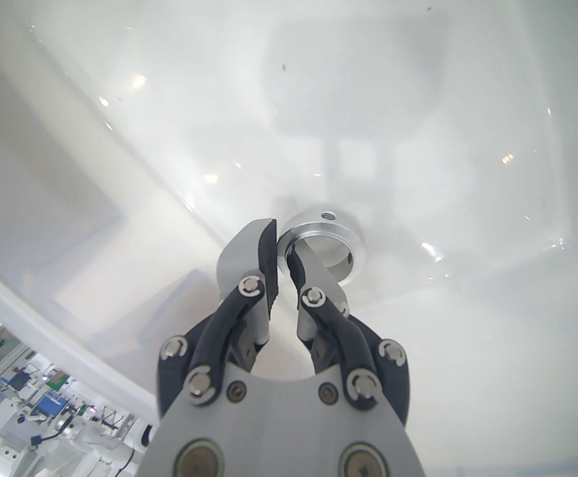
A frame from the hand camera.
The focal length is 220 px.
Give me the depth of pixel (400, 240). [cm]
Answer:
12.1
Is pixel (505, 323) nearer to the camera than pixel (250, 356), or the other way round?
Answer:
pixel (250, 356)
Looking at this photo, is pixel (250, 36) or pixel (294, 204) farther from where the picture was taken?
Answer:
pixel (294, 204)
From where this photo was taken, how far away is pixel (75, 109) (cm)?
Answer:
12.5
Work out how far pixel (434, 70) is from the camera's viewpoint. [cm]
Answer:
7.7
